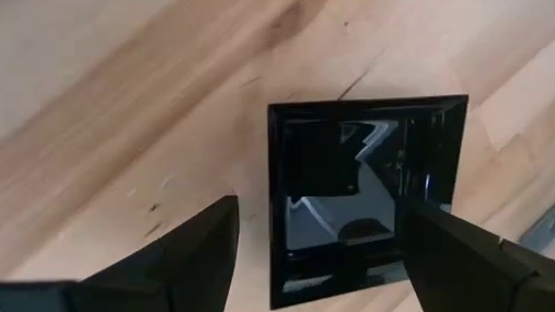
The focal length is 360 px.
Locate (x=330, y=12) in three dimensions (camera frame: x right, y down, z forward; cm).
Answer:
(1.5, -4.0, 9.9)

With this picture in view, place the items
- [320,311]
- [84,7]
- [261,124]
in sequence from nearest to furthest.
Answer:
[84,7] < [261,124] < [320,311]

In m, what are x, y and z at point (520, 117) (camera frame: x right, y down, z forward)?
(0.095, -0.015, 0.134)

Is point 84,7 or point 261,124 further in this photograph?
point 261,124

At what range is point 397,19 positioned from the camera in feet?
0.348

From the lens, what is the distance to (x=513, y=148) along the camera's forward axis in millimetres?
138

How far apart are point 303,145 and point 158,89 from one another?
4.2cm

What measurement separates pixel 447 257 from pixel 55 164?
0.314 ft

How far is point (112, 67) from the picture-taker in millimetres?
87

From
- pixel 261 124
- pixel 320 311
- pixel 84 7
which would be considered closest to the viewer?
pixel 84 7

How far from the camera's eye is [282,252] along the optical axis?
0.360ft

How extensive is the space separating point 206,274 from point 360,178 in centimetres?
5.7

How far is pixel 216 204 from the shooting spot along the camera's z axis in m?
0.097

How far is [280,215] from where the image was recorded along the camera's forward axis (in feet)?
0.348

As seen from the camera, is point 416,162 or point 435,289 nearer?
point 435,289

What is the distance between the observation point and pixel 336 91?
4.22 inches

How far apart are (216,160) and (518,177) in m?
0.124

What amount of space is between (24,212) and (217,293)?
0.174ft

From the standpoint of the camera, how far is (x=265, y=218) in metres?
0.114

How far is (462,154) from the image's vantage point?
13.1cm

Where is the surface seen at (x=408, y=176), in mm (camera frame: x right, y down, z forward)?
(44, 7, 116)

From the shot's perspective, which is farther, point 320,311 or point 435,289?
point 320,311
